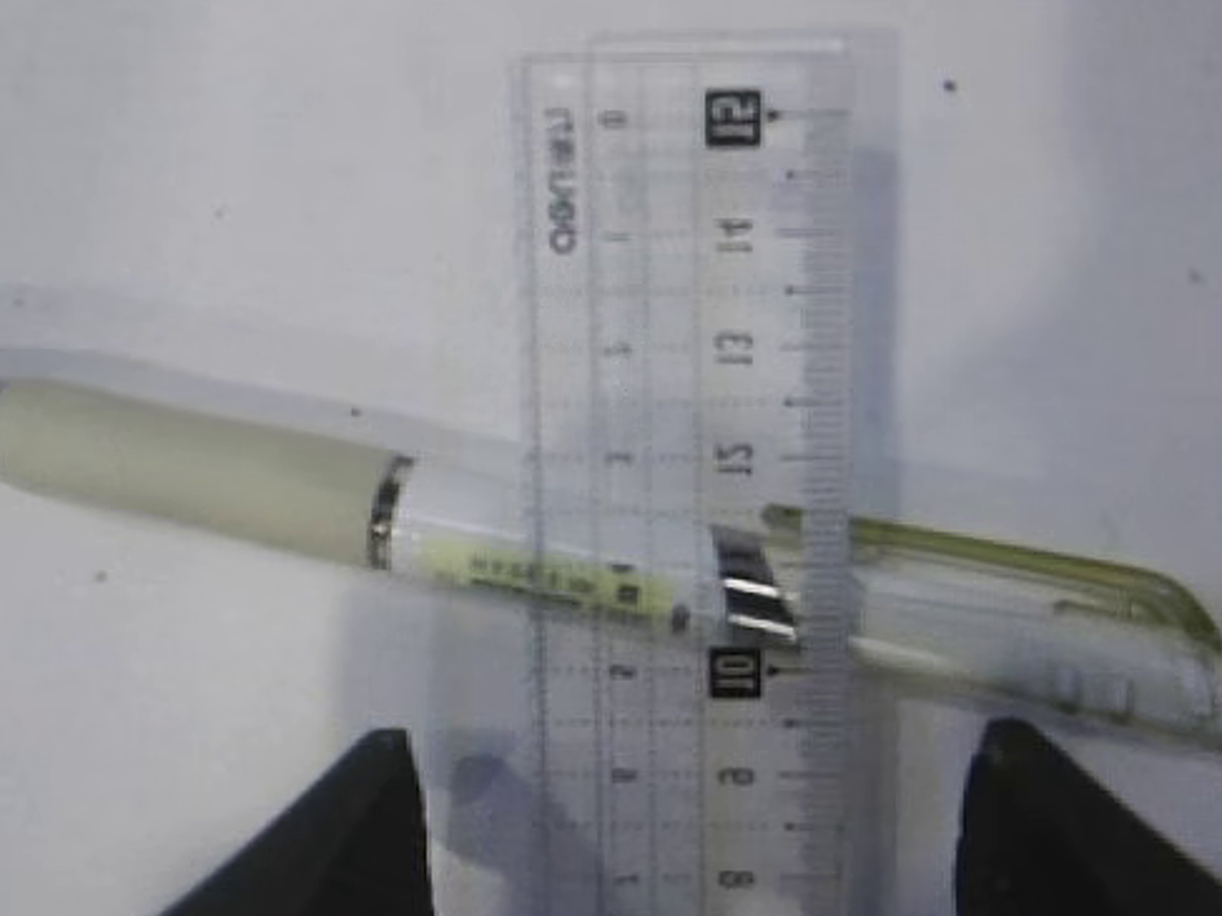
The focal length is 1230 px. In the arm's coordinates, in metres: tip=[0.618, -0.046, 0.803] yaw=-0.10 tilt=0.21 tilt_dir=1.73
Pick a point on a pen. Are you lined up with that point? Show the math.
Pen: at (1090, 638)
Where the gripper would land: (685, 760)
Error right in the image ≈ 0.039 m
Error up in the image ≈ 0.012 m
Image right, in the arm's axes = (cos(yaw), sin(yaw)) = (cos(-0.10), sin(-0.10)) = (0.995, -0.100)
Image up, in the arm's axes = (-sin(yaw), cos(yaw)) = (0.100, 0.995)
Move = error right × image right + error up × image up = 0.039 × (0.995, -0.100) + 0.012 × (0.100, 0.995) = (0.040, 0.008) m
New position = tip + move = (0.618, -0.046) + (0.040, 0.008) = (0.658, -0.038) m
Length of the move = √(0.040² + 0.008²) = 0.041 m
Lined up (within 0.02 m)? 0.041 ≥ 0.02, so no
